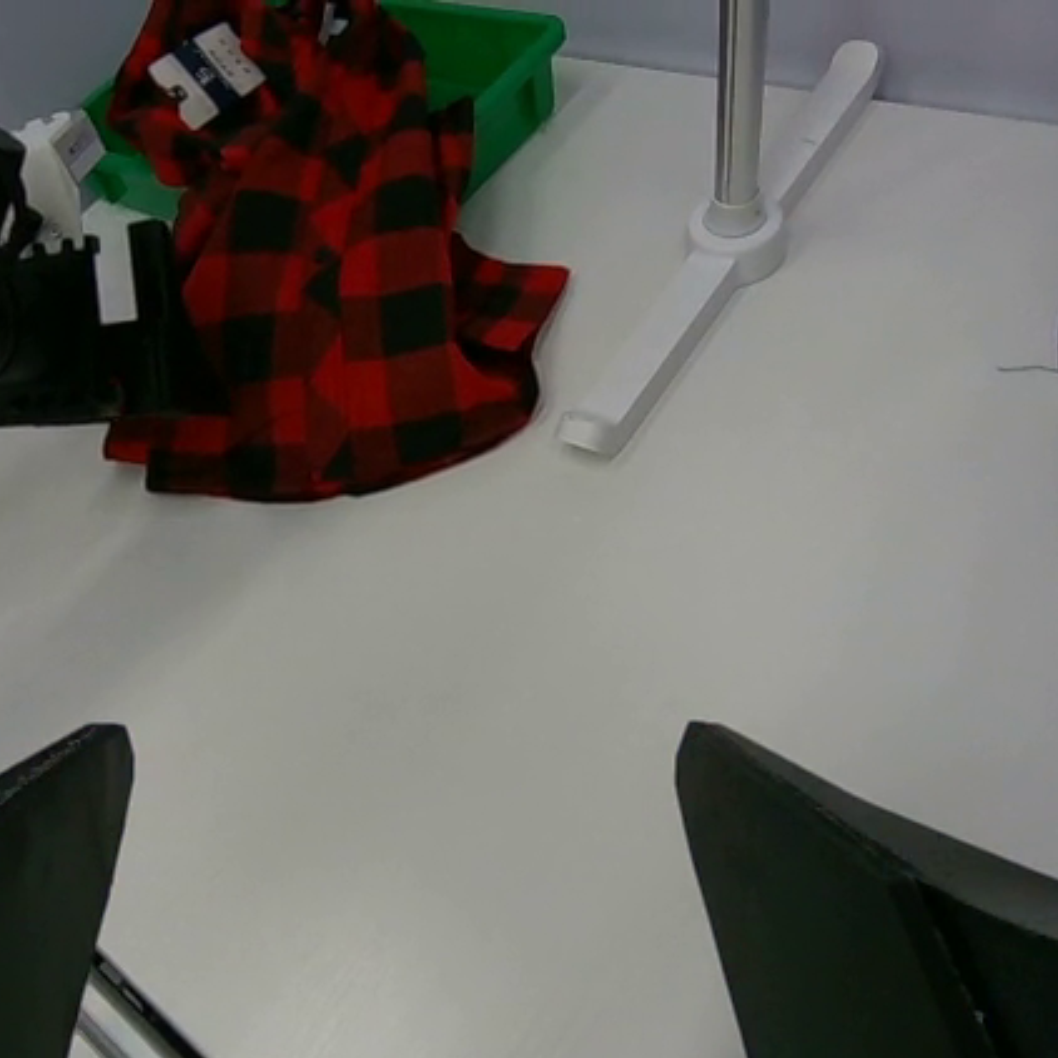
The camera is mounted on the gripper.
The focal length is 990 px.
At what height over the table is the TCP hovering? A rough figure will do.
I'd estimate 0.29 m.
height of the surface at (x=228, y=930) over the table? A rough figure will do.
It's 0.00 m up.
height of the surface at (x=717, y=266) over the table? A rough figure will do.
It's 0.02 m up.
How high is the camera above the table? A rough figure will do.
The camera is at 0.42 m.
